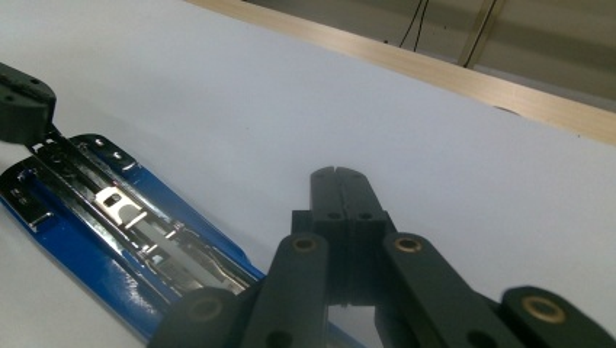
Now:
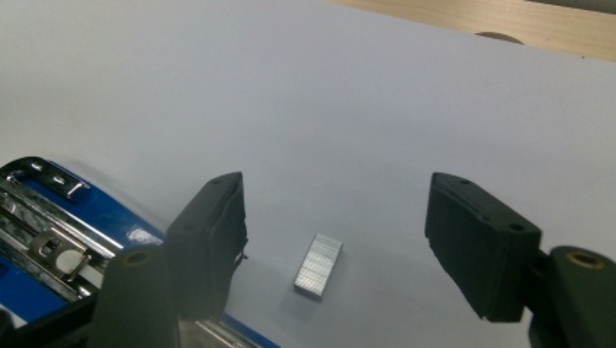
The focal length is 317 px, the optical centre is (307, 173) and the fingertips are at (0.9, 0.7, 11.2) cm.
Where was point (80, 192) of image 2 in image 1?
[133, 169]
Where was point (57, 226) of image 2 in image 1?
[118, 187]
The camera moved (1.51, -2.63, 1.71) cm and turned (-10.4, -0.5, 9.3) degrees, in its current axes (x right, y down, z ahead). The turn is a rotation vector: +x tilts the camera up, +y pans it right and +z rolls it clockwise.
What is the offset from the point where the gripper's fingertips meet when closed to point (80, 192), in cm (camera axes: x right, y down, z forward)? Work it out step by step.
Match in image 1: (133, 169)
Lens distortion: small
With the camera's turn undone = (133, 169) rotated by (10.4, 0.5, -9.3) degrees = (132, 140)
Shift in x = 132 − 80 = 52 px
Pixels from centre = 132 − 307 = -175 px
Depth = (focal length × move right − pixels from centre × move ahead) ÷ shift = (317 × 1.51 − (-175) × 1.71) ÷ 52 = (478.67 − (-299.25)) ÷ 52 = 777.92 ÷ 52 = 15.0 cm
Right of the camera ≈ -10.9 cm
Down from the camera ≈ 0.9 cm
From the fingertips = (right, down, depth) − fingertips = (-10.9, 0.9, 15.0) − (0.9, 0.7, 11.2) = (-11.8, 0.2, 3.8) cm
Between the fingers? no
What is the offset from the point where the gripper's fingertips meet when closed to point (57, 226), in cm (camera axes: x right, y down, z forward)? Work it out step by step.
Match in image 1: (118, 187)
Lens distortion: small
With the camera's turn undone = (118, 187) rotated by (10.4, 0.5, -9.3) degrees = (122, 160)
Shift in y = 160 − 226 = -66 px
Pixels from centre = 160 − 173 = -13 px
Depth = (focal length × move down − pixels from centre × move ahead) ÷ shift = (317 × (-2.63) − (-13) × 1.71) ÷ (-66) = (-833.71 − (-22.23)) ÷ (-66) = -811.48 ÷ (-66) = 12.3 cm
Right of the camera = (x − centre x) × depth ÷ focal length = (57 − 307) × 12.3 ÷ 317 = -9.7 cm
Down from the camera = (y − centre y) × depth ÷ focal length = (226 − 173) × 12.3 ÷ 317 = 2.1 cm
From the fingertips = (right, down, depth) − fingertips = (-9.7, 2.1, 12.3) − (0.9, 0.7, 11.2) = (-10.6, 1.4, 1.1) cm
Between the fingers? no
